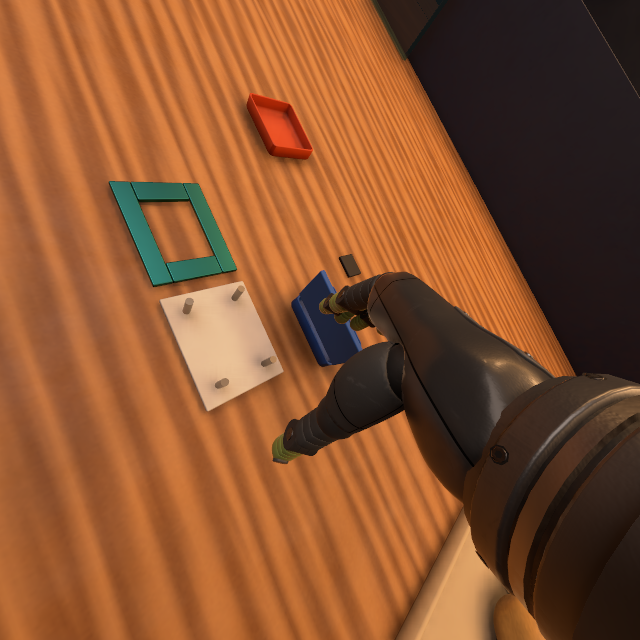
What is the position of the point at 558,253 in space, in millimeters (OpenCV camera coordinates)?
(1038, -289, 1091)

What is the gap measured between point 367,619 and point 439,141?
155.1 centimetres

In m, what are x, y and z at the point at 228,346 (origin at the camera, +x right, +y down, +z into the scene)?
(-0.131, 0.038, 0.358)

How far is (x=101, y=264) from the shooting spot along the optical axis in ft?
1.03

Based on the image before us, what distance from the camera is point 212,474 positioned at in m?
0.31

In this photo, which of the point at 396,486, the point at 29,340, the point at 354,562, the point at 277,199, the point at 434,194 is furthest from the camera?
the point at 434,194

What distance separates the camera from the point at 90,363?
0.920 ft

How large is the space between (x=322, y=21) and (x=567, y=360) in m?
1.71

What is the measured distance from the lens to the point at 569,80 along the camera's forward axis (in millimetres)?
929

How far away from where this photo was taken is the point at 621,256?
3.168 feet

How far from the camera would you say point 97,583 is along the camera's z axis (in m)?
0.24

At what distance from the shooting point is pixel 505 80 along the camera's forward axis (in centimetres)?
105.0

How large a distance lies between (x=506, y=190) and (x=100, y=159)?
1464 millimetres

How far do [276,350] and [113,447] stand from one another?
0.22 metres

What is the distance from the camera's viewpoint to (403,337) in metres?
0.10

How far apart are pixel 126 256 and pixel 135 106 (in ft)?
0.89

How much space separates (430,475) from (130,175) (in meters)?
0.73

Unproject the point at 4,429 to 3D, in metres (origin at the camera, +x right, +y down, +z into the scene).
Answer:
(-0.295, 0.102, 0.234)

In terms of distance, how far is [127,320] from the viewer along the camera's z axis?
31.1 cm

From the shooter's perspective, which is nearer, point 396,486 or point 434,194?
point 396,486

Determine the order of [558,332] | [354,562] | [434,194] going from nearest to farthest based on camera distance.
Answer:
[354,562]
[434,194]
[558,332]

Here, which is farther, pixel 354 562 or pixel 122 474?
pixel 354 562

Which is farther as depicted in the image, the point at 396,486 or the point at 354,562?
the point at 396,486
